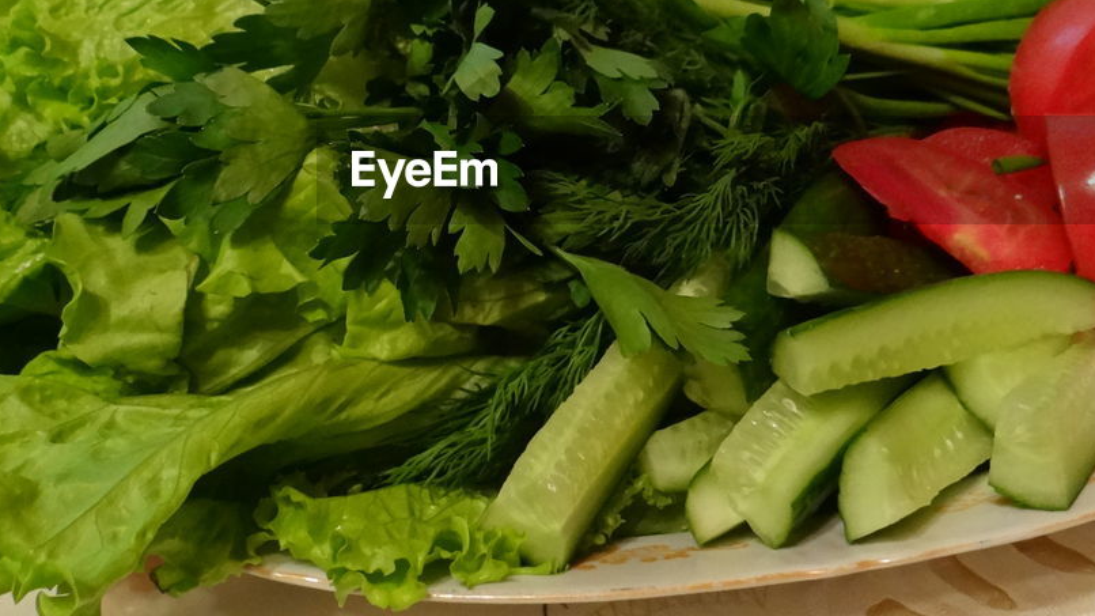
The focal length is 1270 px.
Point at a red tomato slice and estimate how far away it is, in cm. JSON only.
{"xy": [957, 204], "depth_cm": 32.3}
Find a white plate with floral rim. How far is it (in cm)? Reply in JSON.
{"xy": [973, 509], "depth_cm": 29.1}
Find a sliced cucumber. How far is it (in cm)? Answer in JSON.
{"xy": [935, 327], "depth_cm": 29.8}
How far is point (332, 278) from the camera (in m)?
0.30
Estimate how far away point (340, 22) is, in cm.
28.9
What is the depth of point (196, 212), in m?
0.29
